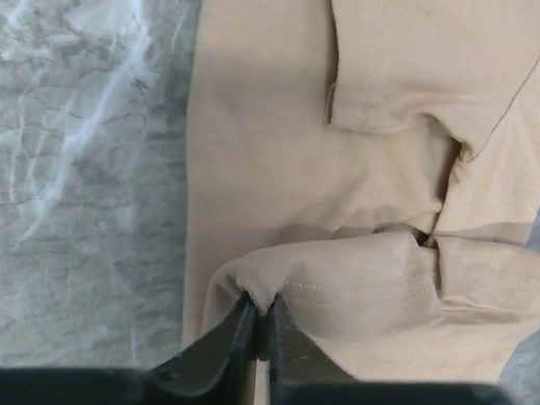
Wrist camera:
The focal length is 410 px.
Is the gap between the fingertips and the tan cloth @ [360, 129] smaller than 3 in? No
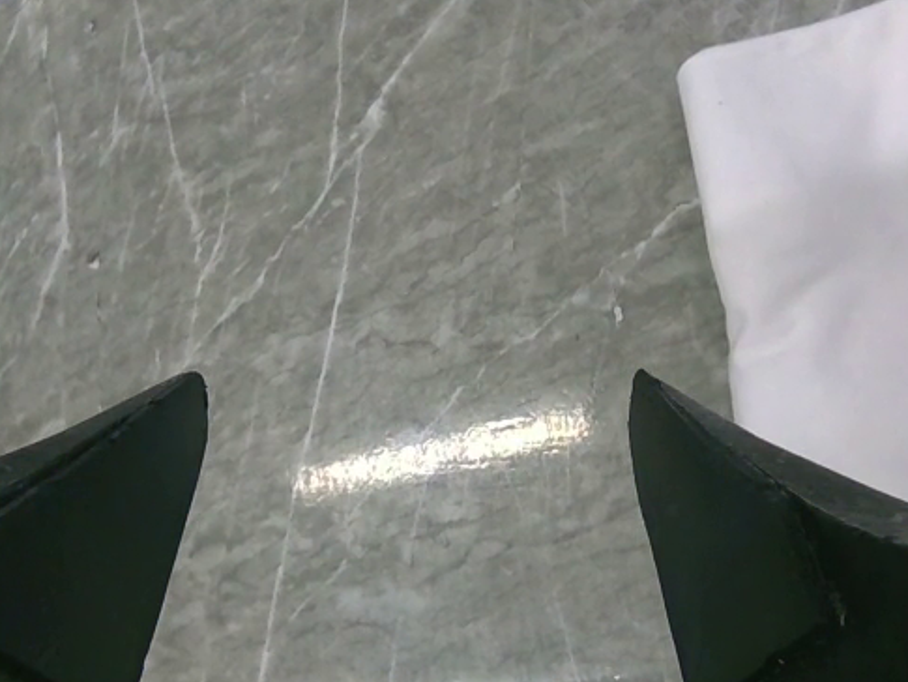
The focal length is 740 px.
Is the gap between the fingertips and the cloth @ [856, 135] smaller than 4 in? No
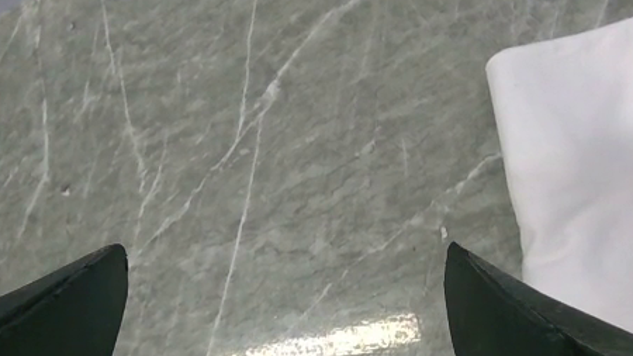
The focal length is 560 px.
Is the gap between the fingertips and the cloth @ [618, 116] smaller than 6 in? No
